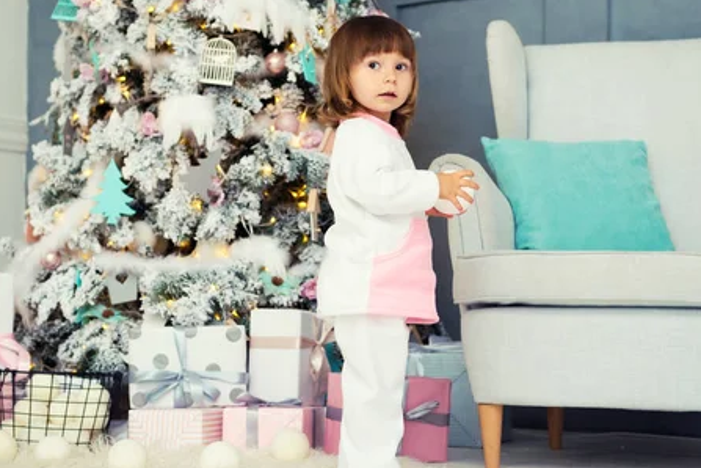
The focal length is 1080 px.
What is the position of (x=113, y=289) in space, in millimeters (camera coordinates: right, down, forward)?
(-593, 139, 2735)

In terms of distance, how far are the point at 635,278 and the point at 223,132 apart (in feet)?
3.71

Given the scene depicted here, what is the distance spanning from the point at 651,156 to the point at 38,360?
1681 millimetres

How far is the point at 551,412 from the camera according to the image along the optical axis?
255 centimetres

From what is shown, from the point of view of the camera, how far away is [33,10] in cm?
391

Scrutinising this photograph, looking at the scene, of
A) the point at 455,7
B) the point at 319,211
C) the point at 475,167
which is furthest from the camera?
the point at 455,7

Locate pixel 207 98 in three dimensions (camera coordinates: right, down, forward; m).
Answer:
(-0.35, -0.33, 2.66)

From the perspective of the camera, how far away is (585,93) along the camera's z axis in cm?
271

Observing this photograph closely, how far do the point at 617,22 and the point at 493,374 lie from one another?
4.66 feet

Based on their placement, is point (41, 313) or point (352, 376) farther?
point (41, 313)

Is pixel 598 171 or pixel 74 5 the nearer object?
pixel 598 171

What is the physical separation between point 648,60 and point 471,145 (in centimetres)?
73

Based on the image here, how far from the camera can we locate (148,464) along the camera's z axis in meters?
1.98

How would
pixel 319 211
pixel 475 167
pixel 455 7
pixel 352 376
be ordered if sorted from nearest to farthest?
pixel 352 376 → pixel 475 167 → pixel 319 211 → pixel 455 7

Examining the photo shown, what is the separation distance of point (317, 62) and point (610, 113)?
76cm

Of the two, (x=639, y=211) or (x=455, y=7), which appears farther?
(x=455, y=7)

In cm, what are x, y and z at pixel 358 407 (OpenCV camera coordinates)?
(1, 29, 182)

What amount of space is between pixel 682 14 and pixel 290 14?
1117 mm

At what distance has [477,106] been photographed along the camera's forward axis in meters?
3.29

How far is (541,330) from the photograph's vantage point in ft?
6.66

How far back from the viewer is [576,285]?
199 cm

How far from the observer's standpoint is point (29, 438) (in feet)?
7.61

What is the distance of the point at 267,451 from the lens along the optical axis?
2.23 m
